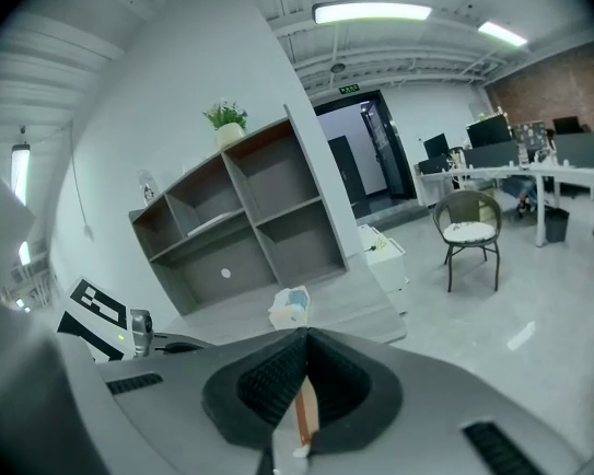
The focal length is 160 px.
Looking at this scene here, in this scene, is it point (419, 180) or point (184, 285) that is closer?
point (184, 285)

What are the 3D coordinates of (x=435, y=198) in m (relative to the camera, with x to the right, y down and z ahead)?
(2.734, -0.826, 2.647)

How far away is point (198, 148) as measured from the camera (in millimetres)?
629

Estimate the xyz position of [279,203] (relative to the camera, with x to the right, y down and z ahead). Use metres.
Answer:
(-0.069, -0.136, 0.649)

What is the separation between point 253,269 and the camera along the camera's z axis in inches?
28.92

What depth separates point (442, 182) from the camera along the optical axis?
8.237 feet

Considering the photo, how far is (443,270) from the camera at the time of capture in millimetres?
1171

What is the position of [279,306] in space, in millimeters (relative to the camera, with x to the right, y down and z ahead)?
(-47, 178, 403)

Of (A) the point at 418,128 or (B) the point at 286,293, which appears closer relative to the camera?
(B) the point at 286,293

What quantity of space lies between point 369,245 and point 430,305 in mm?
659

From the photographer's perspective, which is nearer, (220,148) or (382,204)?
(220,148)

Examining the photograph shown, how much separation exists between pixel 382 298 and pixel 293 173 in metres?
0.518

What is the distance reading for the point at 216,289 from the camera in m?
0.790

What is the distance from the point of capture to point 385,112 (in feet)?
8.280

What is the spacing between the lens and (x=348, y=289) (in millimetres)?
453

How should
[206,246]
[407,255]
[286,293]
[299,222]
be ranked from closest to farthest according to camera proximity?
[286,293]
[299,222]
[206,246]
[407,255]

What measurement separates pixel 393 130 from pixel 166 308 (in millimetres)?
3971

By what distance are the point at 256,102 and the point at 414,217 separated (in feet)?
10.305

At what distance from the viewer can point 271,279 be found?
734 millimetres

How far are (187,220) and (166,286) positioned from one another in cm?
37.9

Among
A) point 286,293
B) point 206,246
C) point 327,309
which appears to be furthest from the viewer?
point 206,246

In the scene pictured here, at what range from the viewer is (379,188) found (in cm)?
358.2

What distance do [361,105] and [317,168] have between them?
3751mm
